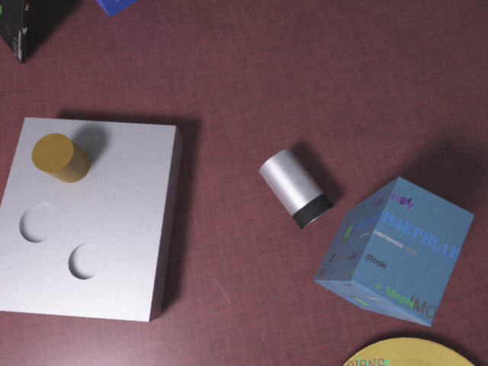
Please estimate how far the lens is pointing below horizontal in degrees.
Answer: 74°
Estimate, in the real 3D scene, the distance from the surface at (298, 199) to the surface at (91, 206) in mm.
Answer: 165 mm
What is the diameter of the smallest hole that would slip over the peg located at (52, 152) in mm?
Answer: 31 mm
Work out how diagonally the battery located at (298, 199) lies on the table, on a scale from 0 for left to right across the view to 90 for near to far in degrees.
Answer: 56°
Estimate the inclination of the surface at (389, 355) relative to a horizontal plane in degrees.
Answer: 22°
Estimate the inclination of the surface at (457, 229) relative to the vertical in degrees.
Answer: 90°
